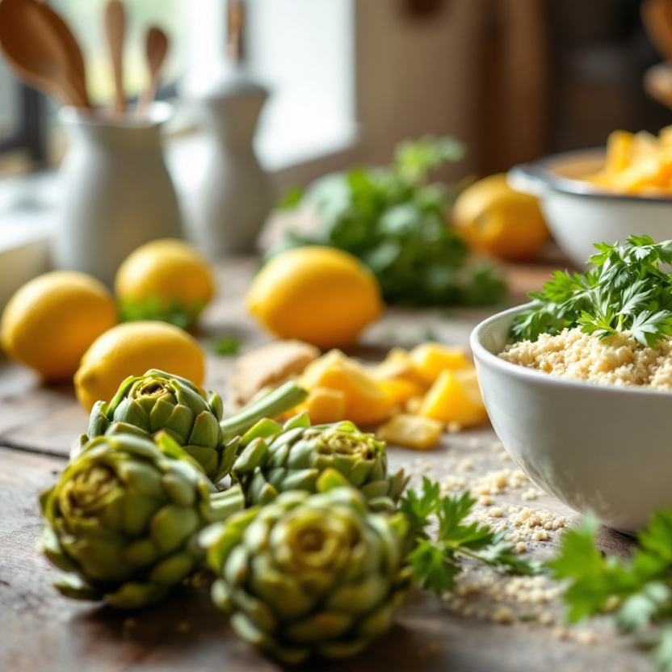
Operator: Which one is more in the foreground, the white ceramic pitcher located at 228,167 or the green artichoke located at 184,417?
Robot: the green artichoke
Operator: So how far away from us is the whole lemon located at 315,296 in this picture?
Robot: approximately 112.7 cm
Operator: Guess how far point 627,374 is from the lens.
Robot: approximately 79.1 cm
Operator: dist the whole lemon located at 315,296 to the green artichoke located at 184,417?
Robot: approximately 31.4 cm
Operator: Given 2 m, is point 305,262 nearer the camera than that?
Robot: yep
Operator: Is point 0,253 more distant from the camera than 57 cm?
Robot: yep
